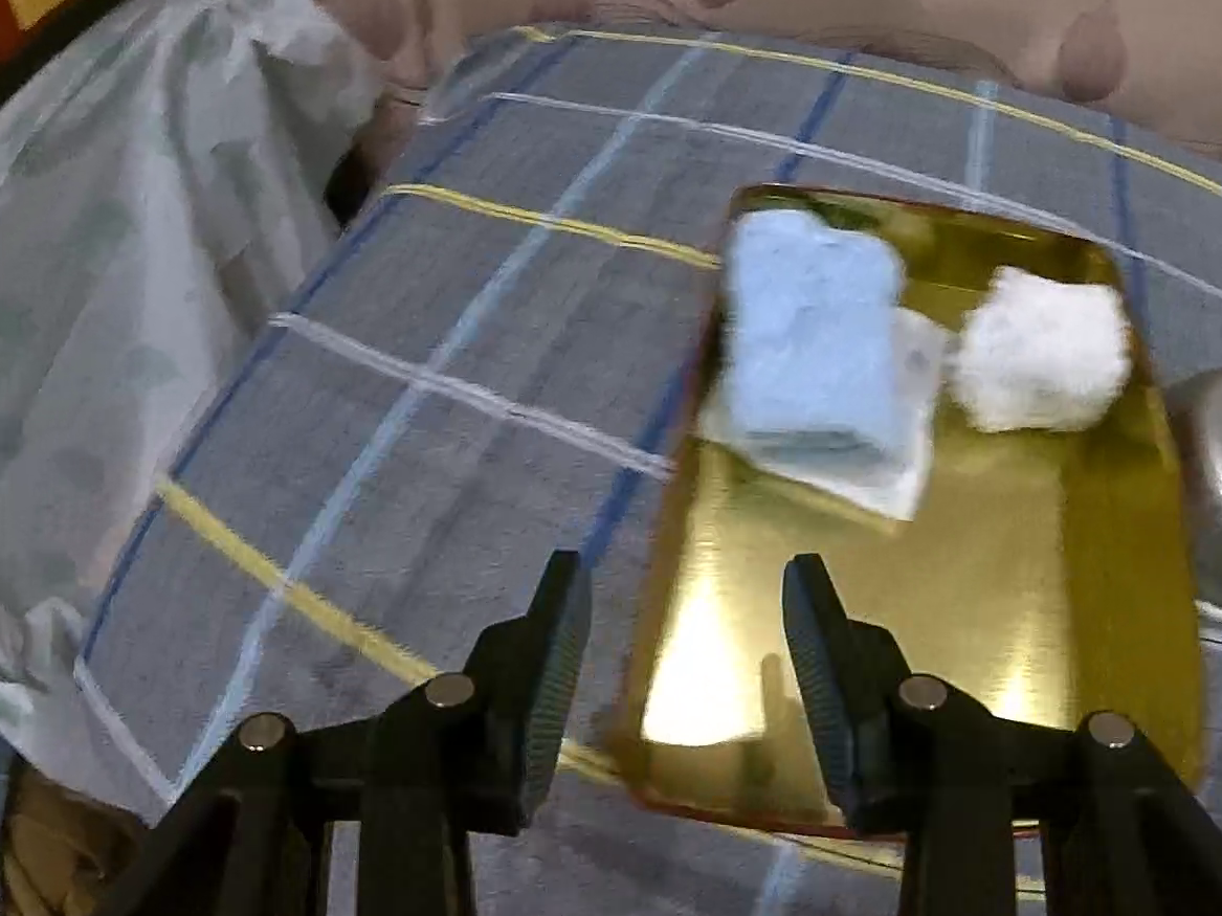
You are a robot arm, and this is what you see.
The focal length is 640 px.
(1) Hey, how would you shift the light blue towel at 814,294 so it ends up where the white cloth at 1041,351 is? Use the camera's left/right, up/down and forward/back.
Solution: 3.3 inches right, 0.8 inches down and 0.8 inches back
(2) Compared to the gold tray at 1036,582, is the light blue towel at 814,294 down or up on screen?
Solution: Up
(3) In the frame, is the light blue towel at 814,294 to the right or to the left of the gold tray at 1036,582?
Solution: Left
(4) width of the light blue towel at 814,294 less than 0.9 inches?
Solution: No
